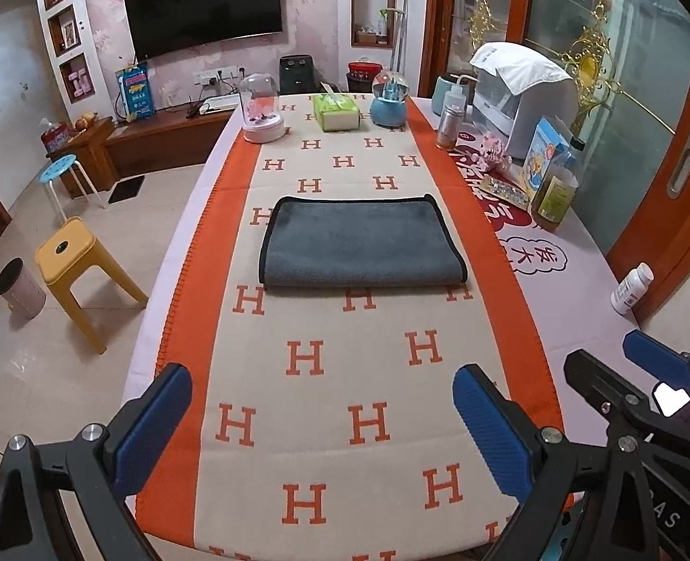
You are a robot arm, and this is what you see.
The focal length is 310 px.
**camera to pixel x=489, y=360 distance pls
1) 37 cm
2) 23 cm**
1

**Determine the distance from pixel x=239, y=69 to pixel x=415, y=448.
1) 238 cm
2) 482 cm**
1

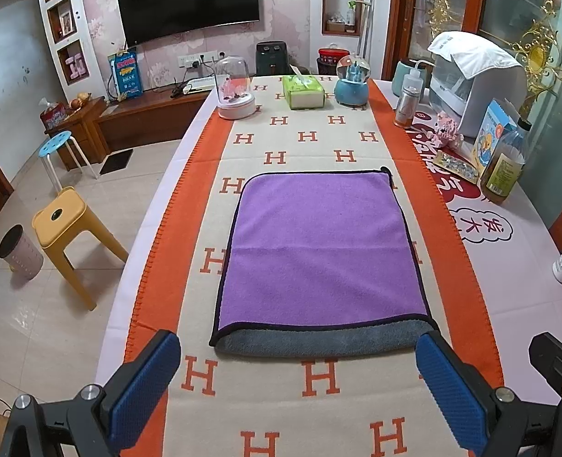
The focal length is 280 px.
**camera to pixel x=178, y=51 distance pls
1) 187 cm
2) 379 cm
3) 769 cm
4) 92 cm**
1

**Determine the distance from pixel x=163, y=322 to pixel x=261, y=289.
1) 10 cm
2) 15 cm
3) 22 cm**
2

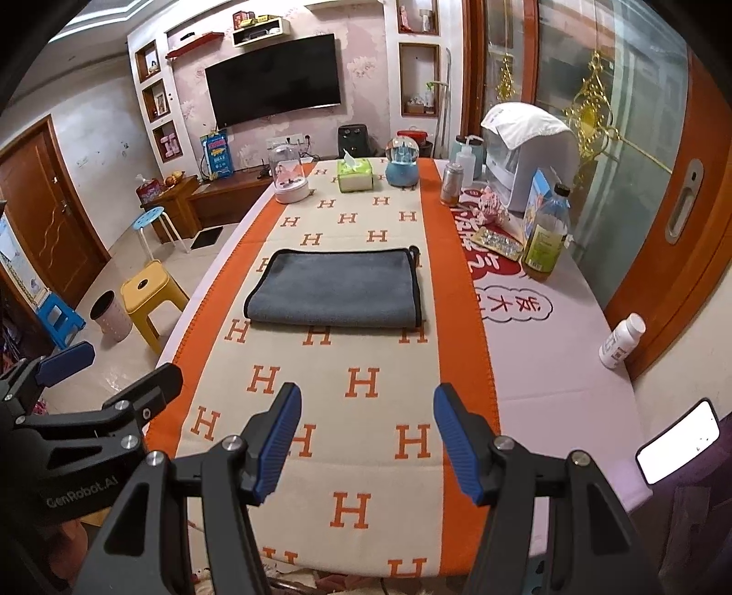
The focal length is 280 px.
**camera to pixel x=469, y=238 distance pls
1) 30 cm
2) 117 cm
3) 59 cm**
3

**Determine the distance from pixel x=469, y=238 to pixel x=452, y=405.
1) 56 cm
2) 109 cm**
1

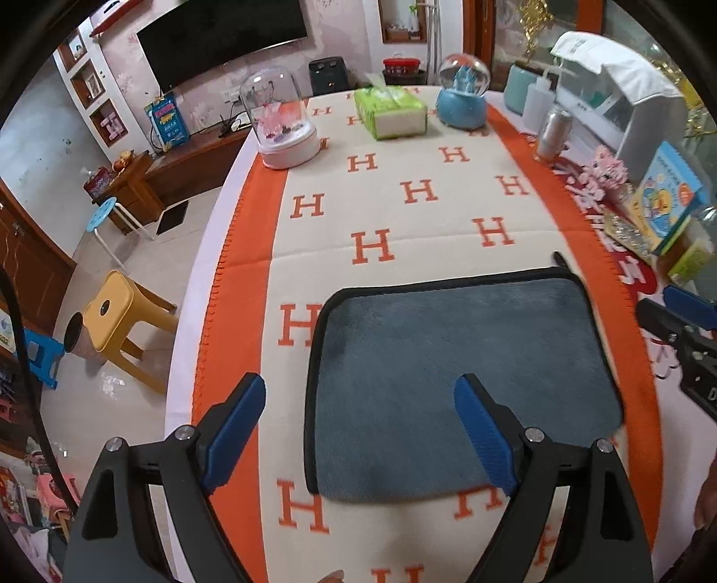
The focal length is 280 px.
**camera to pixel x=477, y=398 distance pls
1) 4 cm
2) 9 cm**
2

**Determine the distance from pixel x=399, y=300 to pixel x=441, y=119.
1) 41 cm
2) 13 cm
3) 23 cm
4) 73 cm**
1

